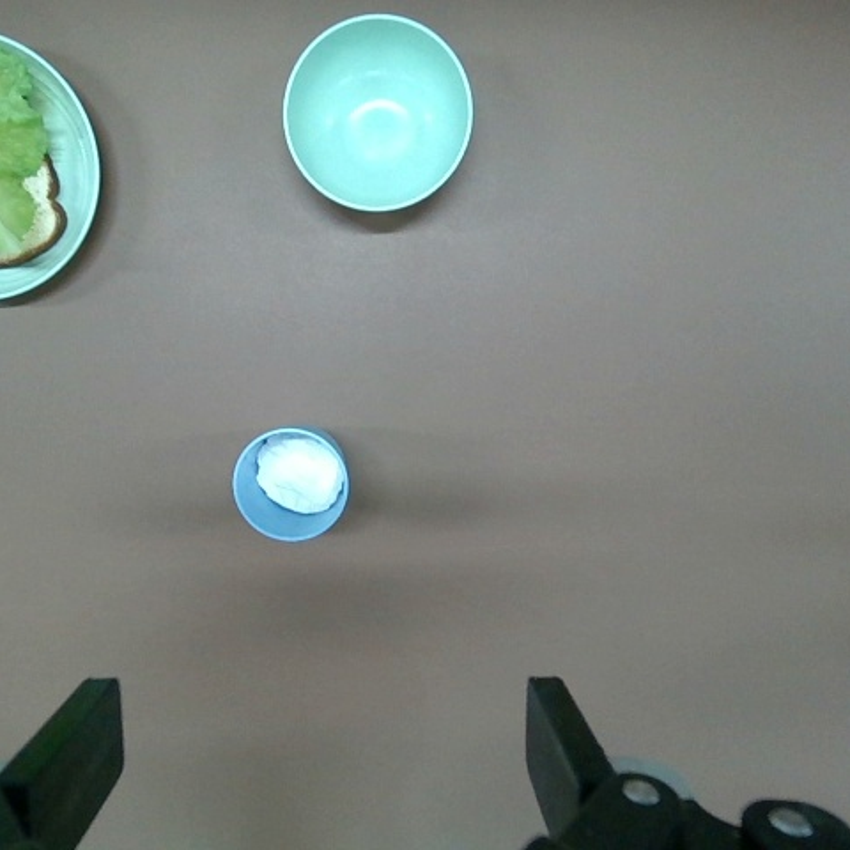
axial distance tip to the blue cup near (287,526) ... 37.9 centimeters
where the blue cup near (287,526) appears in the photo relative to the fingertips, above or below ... Above
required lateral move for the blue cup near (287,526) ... Left
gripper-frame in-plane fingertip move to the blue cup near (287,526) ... Left: 5.6 centimeters, down: 4.6 centimeters
